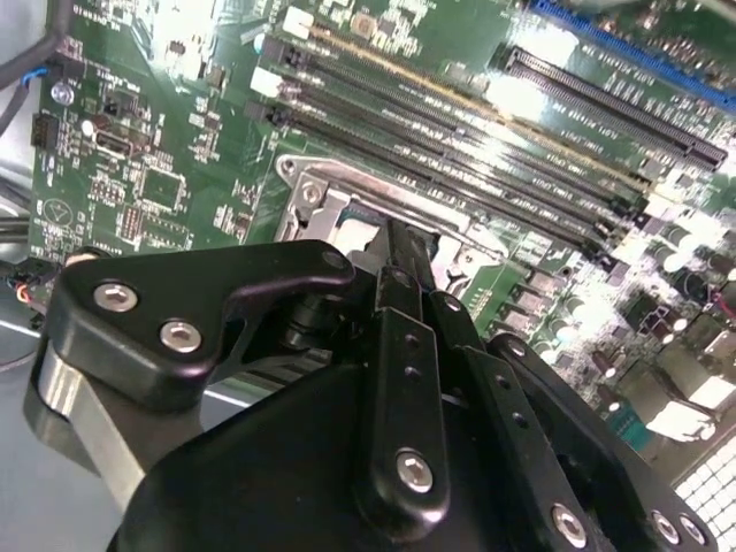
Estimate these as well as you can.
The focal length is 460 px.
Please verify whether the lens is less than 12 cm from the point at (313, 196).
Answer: no
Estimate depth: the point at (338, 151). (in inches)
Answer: roughly 7.0 in
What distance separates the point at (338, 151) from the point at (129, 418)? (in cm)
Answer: roughly 13.4 cm
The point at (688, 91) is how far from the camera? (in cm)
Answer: roughly 16.4 cm
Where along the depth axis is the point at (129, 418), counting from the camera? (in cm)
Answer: roughly 6.6 cm
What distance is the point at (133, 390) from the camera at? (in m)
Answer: roughly 0.067 m
